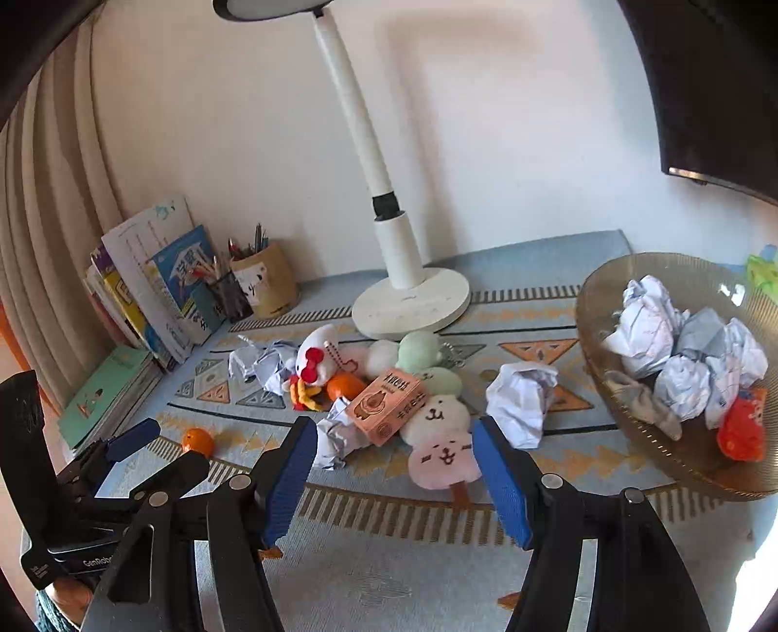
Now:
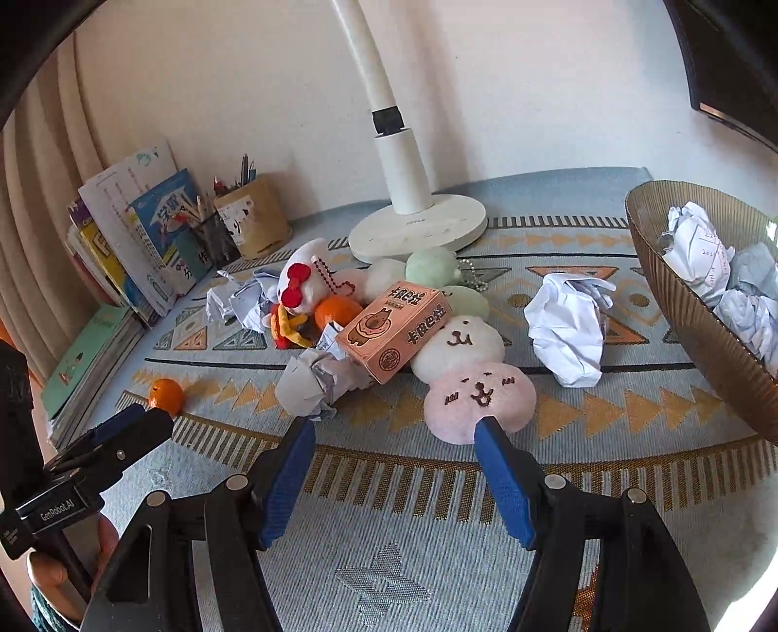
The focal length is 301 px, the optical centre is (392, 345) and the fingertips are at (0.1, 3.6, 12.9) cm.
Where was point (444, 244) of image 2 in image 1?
[431, 325]
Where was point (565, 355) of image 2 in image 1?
[513, 425]
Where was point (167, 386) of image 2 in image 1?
[199, 435]
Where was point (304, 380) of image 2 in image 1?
[322, 442]
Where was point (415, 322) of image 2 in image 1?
[402, 403]
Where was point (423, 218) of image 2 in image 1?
[415, 294]
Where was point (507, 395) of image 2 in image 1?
[465, 457]
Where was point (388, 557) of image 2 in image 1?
[382, 566]
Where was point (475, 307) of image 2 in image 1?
[450, 386]
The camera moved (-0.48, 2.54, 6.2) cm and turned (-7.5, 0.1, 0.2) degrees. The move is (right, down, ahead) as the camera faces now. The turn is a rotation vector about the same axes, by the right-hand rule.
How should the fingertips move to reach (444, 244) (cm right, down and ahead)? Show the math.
Match in image 1: (431, 325)
Lens distortion: too large to triangulate
Estimated depth ≈ 25.8 cm
Right of the camera ≈ 4.6 cm
Down from the camera ≈ -9.1 cm
From the fingertips = (right, down, depth) − fingertips = (4.6, -9.1, 25.8) − (0.1, 3.6, 12.9) = (4.5, -12.7, 12.9) cm
Would the fingertips close on that exact spot? no
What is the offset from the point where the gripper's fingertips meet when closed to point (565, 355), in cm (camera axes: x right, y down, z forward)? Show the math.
Match in image 1: (513, 425)
Lens distortion: too large to triangulate
Estimated depth ≈ 13.5 cm
Right of the camera ≈ 8.8 cm
Down from the camera ≈ 0.5 cm
From the fingertips = (right, down, depth) − fingertips = (8.8, 0.5, 13.5) − (0.1, 3.6, 12.9) = (8.7, -3.1, 0.6) cm
Would the fingertips close on that exact spot? no
